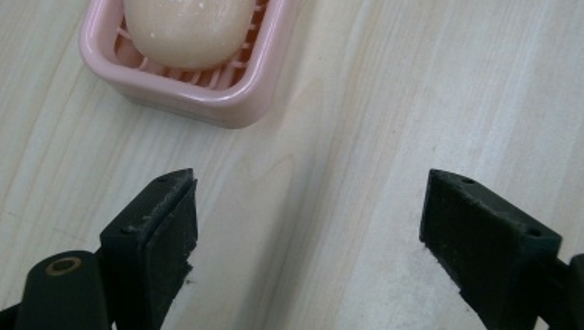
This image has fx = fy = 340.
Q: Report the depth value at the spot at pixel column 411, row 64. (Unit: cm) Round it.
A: 18cm.
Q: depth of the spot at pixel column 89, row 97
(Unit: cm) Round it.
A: 17cm.
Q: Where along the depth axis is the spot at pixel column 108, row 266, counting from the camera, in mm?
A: 65mm.
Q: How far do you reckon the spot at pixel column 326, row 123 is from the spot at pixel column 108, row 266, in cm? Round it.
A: 13cm.
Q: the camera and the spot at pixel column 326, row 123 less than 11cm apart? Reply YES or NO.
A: NO.
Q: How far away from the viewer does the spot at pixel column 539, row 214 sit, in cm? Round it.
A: 17cm.
